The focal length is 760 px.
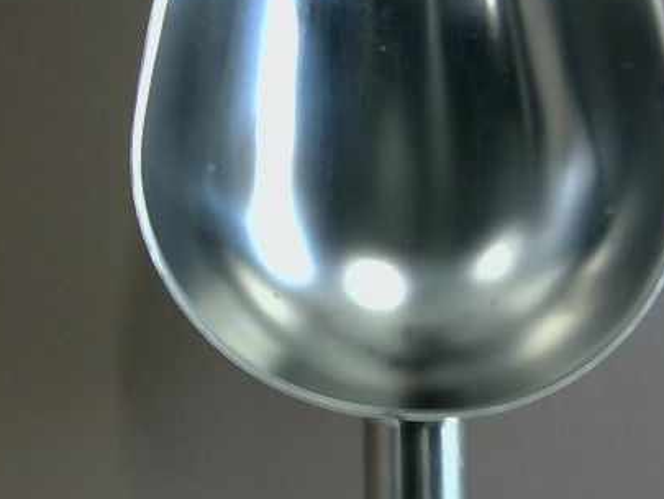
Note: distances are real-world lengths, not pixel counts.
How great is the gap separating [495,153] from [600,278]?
3.1cm

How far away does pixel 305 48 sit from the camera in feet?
0.501

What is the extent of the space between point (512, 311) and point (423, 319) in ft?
0.052

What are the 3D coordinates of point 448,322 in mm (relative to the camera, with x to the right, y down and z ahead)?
(21, 13, 133)

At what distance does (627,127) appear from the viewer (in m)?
0.144

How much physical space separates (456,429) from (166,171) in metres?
0.067

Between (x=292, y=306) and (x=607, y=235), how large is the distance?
0.192 ft

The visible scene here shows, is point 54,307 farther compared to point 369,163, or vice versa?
point 54,307

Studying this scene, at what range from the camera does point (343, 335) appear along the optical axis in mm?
131

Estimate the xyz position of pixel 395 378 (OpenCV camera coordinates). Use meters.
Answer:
(0.011, 0.022, 0.126)

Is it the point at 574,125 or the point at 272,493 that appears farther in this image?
the point at 272,493

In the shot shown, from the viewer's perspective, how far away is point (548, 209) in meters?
0.141

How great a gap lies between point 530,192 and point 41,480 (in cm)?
14.9

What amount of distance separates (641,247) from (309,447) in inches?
4.32

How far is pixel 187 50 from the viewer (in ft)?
0.470

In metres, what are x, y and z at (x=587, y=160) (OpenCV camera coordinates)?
(0.048, -0.017, 0.142)

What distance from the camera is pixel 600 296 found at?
0.133 m

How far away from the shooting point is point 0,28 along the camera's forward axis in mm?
199

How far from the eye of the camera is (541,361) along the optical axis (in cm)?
12.9

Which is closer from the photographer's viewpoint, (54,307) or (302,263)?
(302,263)

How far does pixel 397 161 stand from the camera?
145mm
